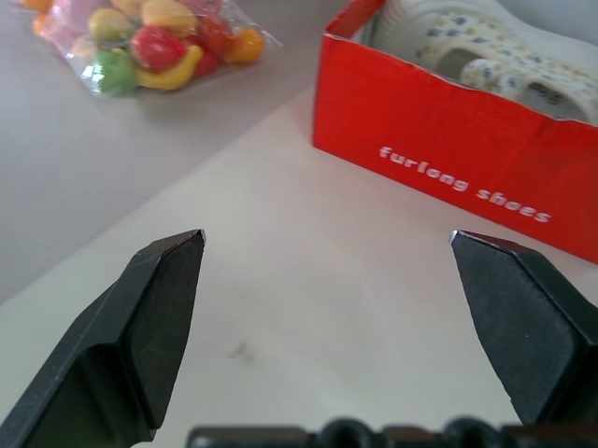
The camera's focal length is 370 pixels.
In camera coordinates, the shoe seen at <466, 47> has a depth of 0.237 m.
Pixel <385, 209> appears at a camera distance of 0.224 m.
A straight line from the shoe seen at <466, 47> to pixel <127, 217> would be 0.240 m long.
